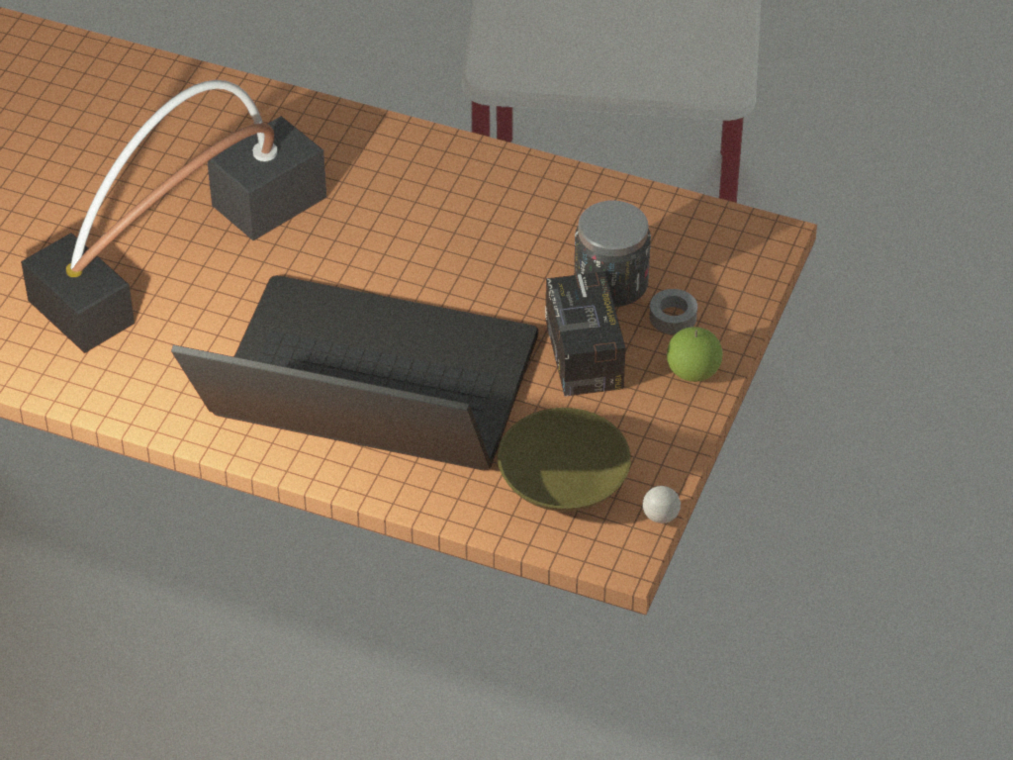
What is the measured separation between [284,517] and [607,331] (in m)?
1.248

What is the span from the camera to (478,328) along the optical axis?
322.1cm

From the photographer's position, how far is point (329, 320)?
10.596 feet

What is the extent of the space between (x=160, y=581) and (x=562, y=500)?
50.35 inches

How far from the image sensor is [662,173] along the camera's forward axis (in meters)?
4.781

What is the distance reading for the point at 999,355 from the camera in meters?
4.499

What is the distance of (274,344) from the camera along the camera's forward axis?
126.08 inches

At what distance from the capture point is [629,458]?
3057 mm

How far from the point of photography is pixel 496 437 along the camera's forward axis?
122.43 inches

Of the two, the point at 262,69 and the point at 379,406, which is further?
the point at 262,69

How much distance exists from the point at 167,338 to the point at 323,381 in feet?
1.183

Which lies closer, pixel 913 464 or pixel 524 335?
pixel 524 335

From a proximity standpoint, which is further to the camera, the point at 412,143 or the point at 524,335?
the point at 412,143

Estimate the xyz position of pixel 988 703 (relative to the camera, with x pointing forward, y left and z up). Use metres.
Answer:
(4.044, -0.684, -0.458)

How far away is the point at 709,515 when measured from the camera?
14.037 feet

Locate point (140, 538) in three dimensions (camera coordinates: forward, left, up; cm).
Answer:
(424.8, 54.5, -23.7)

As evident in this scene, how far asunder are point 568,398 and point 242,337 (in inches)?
14.76
